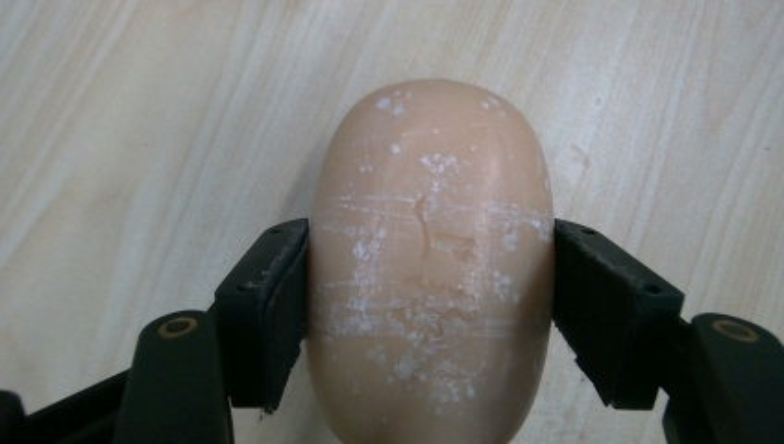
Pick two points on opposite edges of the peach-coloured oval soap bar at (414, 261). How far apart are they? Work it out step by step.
Physical span: about 5.1 cm
Edge pixels: (309, 260), (551, 264)
Span in the image = sqrt((551 - 309)^2 + (264 - 260)^2) = 242 px
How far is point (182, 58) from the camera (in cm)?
13.1
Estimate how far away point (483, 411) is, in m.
0.075
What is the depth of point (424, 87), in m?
0.088
